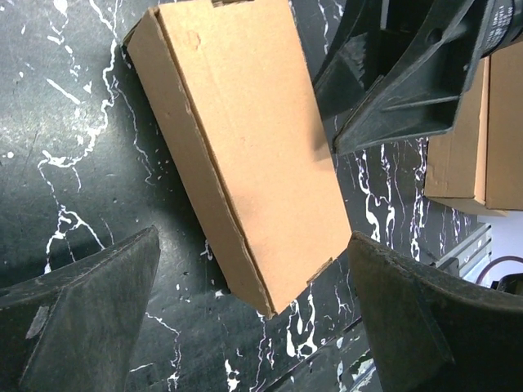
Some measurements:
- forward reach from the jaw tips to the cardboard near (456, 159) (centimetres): 24
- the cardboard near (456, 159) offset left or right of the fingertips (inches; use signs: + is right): 11
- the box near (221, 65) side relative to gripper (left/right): left
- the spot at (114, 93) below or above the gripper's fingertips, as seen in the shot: above
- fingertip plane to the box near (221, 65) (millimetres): 77
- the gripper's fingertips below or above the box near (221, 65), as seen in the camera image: below
